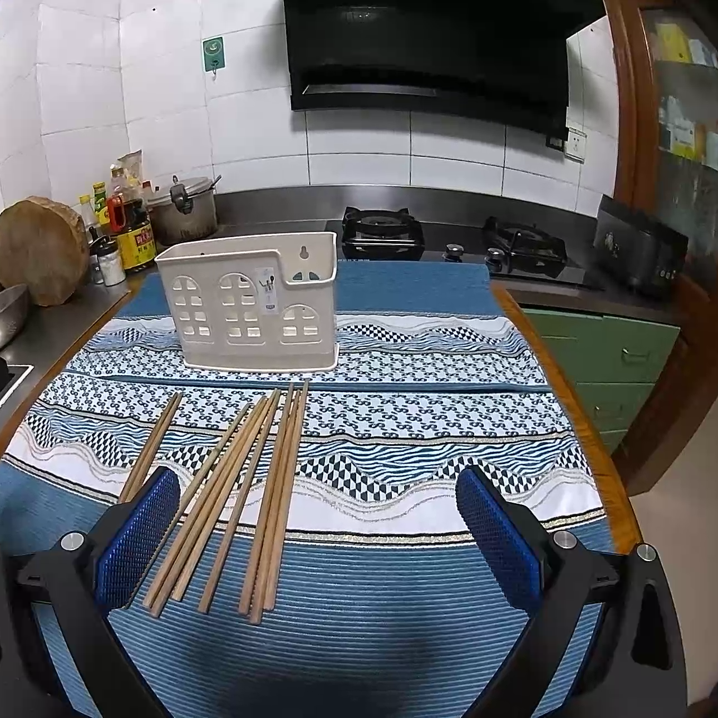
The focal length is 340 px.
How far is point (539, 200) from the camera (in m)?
0.90
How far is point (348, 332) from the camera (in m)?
0.46
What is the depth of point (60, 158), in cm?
61.7
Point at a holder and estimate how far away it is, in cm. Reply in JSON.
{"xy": [254, 305], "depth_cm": 34.3}
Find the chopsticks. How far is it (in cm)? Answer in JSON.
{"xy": [219, 495], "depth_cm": 26.8}
